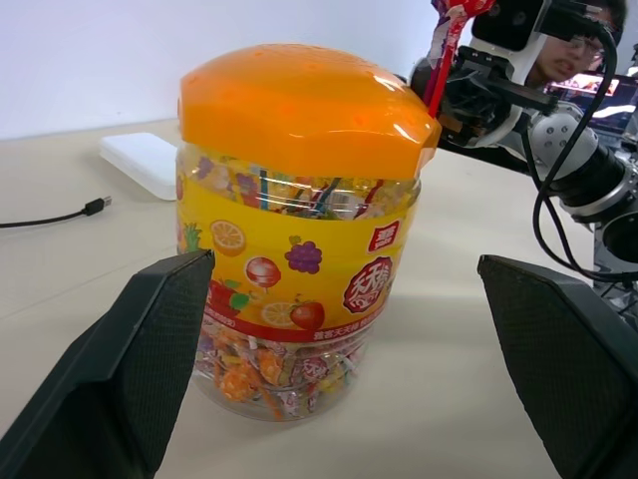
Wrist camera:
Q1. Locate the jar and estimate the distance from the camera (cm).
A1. (300, 240), 17.8 centimetres

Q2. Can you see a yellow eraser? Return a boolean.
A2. false

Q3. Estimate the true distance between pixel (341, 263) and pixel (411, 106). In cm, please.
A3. 7.9 centimetres or so.

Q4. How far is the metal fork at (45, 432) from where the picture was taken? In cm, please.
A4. I can't answer that: there isn't a metal fork in the photo.

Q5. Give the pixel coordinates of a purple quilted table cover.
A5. I don't see the purple quilted table cover anywhere in the frame.

